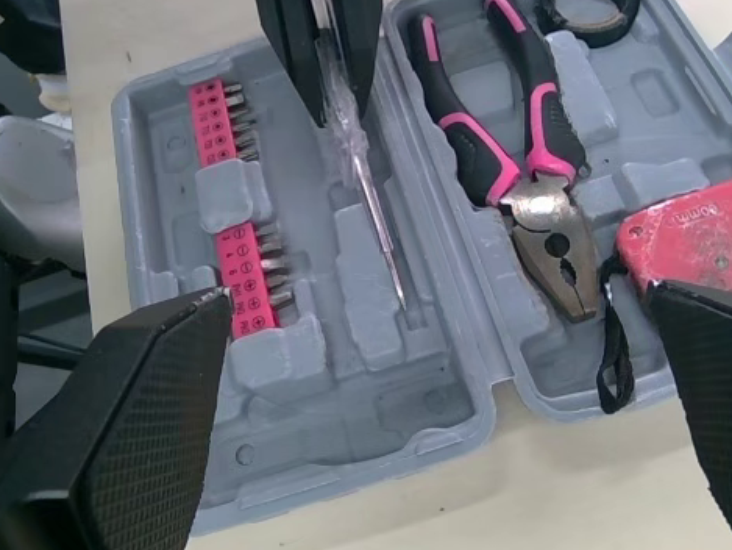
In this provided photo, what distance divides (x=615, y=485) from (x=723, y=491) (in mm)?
138

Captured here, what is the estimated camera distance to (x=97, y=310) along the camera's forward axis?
26.3 centimetres

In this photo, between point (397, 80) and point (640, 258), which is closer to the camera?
point (640, 258)

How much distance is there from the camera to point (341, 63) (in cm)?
22.1

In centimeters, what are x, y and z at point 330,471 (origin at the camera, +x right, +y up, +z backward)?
(-1.2, -6.4, -20.5)

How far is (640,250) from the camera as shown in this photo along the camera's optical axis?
0.711ft

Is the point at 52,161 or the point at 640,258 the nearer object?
the point at 640,258

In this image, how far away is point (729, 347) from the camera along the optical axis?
0.076m

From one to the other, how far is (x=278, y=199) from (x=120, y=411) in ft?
0.656

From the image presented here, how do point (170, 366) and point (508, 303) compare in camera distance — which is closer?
point (170, 366)

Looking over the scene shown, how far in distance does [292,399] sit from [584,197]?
5.26 inches

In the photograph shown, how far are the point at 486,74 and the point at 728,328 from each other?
214 mm

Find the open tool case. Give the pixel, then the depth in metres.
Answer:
(347, 405), 0.223 metres

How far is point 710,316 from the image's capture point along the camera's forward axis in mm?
80

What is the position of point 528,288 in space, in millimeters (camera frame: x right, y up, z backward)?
(59, -5, -222)

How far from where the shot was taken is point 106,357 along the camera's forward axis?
0.071 m

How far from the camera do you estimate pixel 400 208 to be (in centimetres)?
24.1

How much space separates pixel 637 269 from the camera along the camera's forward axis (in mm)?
215
